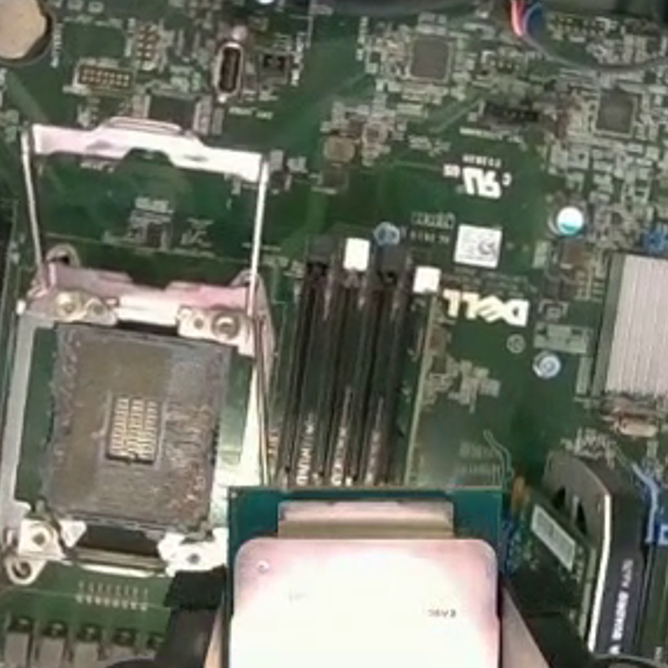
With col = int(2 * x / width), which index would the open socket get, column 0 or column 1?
column 0

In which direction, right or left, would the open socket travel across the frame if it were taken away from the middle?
left

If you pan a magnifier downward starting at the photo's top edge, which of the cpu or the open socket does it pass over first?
the open socket

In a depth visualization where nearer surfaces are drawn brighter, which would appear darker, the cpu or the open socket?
the open socket

